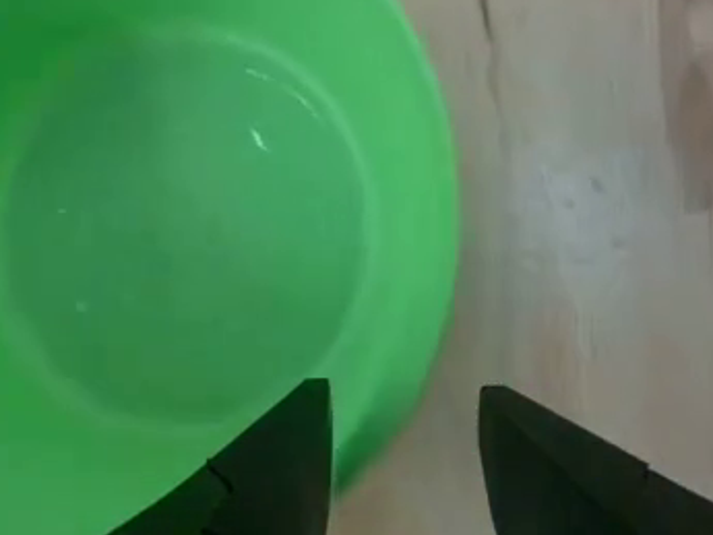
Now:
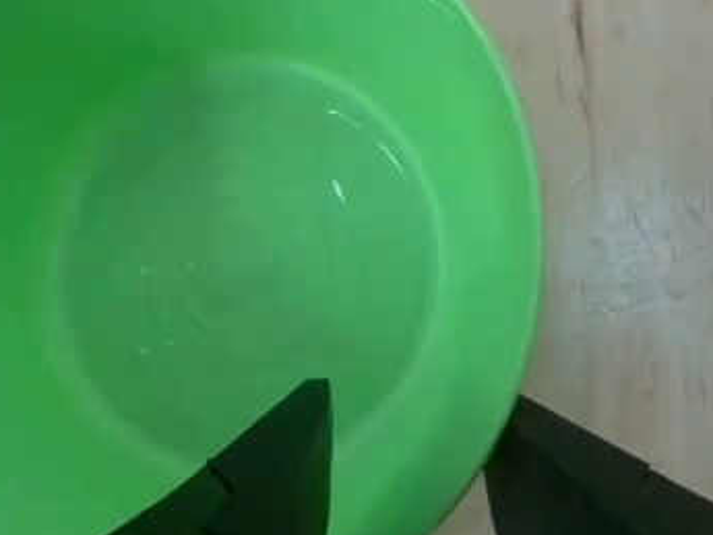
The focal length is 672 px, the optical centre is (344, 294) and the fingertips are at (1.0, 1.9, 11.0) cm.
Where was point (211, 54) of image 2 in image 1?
[141, 25]
